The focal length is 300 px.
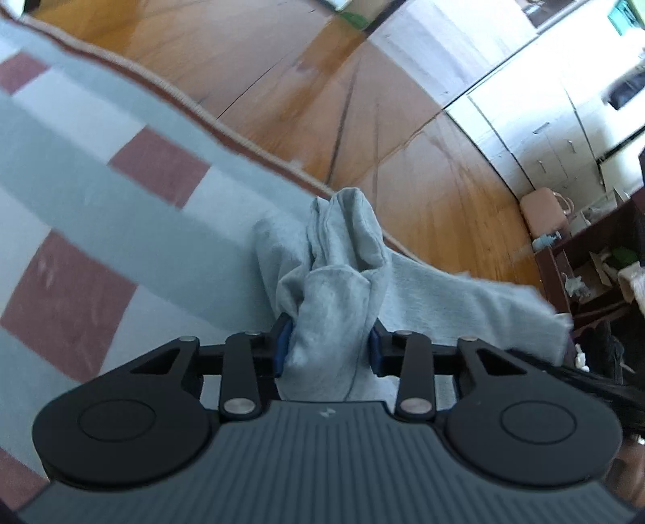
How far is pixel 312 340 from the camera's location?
11.4 centimetres

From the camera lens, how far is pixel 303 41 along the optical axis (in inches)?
19.59

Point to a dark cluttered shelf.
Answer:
(596, 273)

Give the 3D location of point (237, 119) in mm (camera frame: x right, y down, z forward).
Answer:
(-86, -132, 264)

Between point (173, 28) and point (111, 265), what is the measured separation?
336 millimetres

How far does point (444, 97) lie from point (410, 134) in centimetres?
76.4

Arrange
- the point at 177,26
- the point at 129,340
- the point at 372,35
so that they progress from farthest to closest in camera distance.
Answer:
the point at 372,35 > the point at 177,26 > the point at 129,340

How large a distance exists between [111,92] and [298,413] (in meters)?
0.270

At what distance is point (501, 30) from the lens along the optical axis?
0.815m

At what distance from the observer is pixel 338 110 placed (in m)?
0.419

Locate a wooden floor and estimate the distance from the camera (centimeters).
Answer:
(323, 92), 42.0 centimeters

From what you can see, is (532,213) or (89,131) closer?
(89,131)

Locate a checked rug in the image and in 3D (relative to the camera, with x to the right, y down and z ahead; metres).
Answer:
[100, 181], at (-0.144, -0.046, 0.147)

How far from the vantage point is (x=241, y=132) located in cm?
25.8

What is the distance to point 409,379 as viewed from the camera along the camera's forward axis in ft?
0.231

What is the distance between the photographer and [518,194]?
4.645ft

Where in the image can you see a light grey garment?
(329, 282)

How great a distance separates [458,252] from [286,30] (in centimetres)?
54.1

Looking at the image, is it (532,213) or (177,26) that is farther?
(532,213)

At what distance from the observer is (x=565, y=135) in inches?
41.89

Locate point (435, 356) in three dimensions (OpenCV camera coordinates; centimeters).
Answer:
(3.6, 3.3, 8.6)
